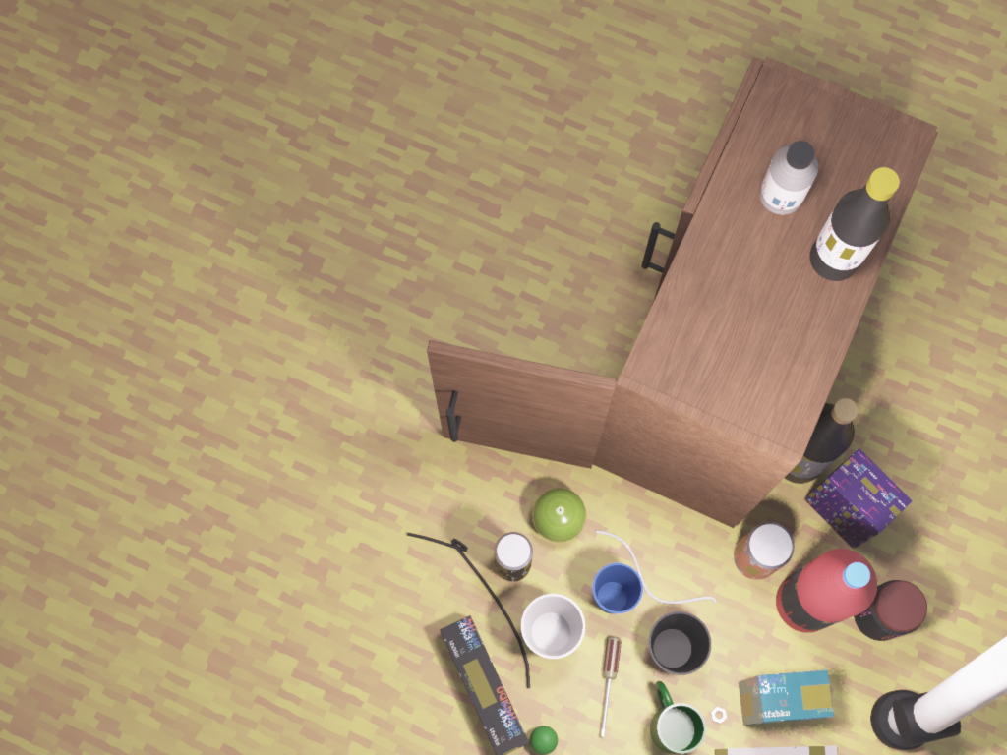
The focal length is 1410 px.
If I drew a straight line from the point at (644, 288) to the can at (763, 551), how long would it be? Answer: 0.46 meters
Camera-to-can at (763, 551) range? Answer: 1.94 meters
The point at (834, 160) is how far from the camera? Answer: 1.72 meters
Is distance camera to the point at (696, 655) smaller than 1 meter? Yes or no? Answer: no
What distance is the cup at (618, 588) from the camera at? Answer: 2.04 meters
